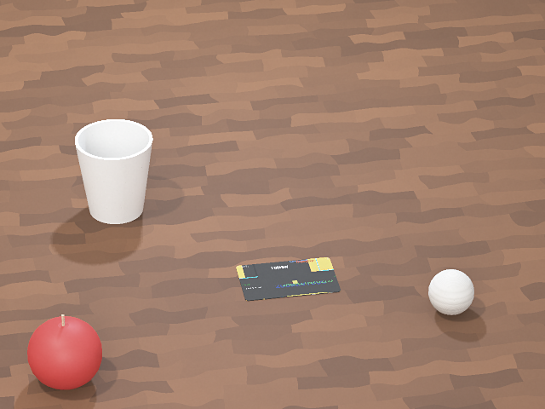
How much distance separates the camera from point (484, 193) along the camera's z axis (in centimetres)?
197.2

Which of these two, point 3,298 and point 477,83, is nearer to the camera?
point 3,298

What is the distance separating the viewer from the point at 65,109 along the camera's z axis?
6.876ft

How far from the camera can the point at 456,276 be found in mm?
1789

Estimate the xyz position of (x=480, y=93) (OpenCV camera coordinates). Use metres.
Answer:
(0.214, -0.114, 2.131)

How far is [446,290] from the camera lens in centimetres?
178.3

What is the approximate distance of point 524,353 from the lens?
5.785ft

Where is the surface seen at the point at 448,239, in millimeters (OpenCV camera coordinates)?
(162, 32, 1907)

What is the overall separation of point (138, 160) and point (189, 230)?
84 millimetres

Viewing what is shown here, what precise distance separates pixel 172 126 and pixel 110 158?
0.206m

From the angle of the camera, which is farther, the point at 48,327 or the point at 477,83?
the point at 477,83

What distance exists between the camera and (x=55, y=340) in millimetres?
1684

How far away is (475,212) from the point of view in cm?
194.4

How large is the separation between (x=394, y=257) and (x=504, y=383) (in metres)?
0.200

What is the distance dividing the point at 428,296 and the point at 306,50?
0.478 metres

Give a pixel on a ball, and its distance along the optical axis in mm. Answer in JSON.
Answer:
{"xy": [451, 292], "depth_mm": 1782}

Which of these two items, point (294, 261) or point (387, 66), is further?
point (387, 66)

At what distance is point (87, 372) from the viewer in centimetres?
169.2
